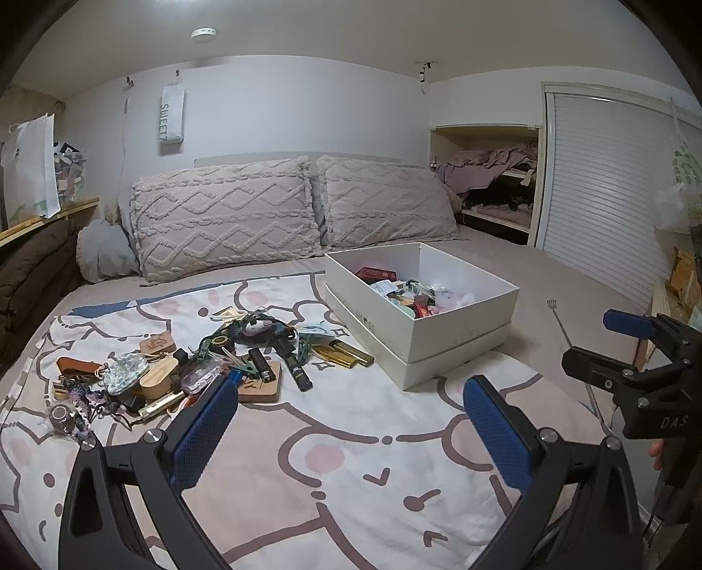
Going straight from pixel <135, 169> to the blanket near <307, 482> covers one hundred forty-four centimetres.
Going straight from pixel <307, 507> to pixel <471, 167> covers one hundred fifty-seven centimetres.
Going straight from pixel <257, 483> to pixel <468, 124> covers one hundred sixty-eight centimetres.
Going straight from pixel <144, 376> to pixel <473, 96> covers one hundred seventy-five centimetres.
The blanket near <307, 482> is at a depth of twenty-three centimetres.
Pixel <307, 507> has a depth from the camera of twenty centimetres.
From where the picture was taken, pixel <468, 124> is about one hundred fifteen centimetres away.
